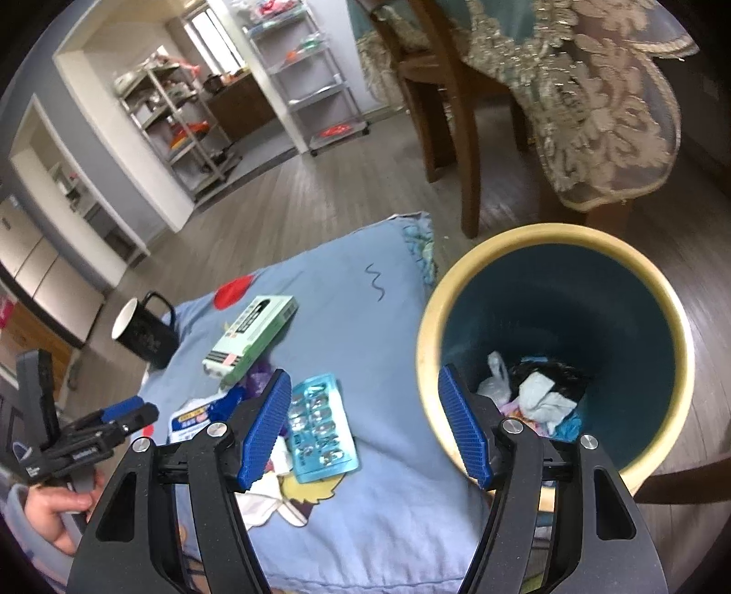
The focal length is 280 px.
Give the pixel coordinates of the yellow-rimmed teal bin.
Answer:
(457, 273)

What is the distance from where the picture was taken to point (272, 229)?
1033mm

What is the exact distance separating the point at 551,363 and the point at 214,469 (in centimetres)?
39.1

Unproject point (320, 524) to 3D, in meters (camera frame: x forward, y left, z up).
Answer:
(0.182, 0.039, -0.189)

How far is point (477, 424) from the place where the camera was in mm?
77

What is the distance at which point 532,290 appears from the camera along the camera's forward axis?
0.279 meters

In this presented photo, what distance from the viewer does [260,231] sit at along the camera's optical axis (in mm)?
1068

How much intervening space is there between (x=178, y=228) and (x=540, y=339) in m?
2.257

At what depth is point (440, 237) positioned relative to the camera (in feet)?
2.191

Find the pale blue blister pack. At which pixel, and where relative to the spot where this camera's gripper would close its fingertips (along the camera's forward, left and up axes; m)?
(319, 430), offset (0.100, 0.043, -0.077)

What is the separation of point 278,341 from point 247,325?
0.144ft

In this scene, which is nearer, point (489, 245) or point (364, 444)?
point (364, 444)

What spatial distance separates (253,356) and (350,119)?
4.977ft

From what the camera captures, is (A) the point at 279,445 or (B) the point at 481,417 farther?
(A) the point at 279,445

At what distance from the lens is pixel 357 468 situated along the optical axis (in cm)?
20.8

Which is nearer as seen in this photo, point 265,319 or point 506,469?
point 506,469

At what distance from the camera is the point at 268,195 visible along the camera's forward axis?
4.182ft

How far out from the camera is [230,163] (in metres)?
2.102

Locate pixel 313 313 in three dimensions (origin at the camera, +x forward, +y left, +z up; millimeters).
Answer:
(331, 63, -13)
